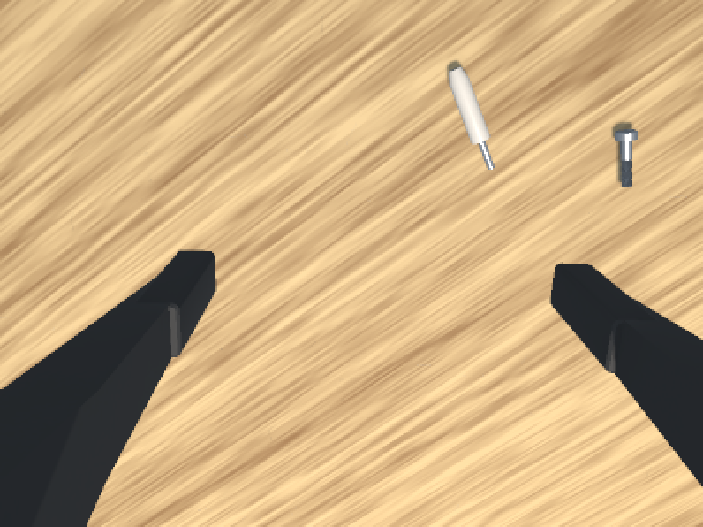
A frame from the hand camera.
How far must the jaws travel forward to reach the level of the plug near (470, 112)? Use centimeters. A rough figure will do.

~19 cm

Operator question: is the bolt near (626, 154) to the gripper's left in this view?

no

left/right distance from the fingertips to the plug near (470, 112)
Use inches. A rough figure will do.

right by 2 in

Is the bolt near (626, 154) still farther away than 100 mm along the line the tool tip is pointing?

yes

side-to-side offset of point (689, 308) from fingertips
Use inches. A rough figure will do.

right by 8 in

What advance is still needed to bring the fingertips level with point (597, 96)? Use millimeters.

~199 mm

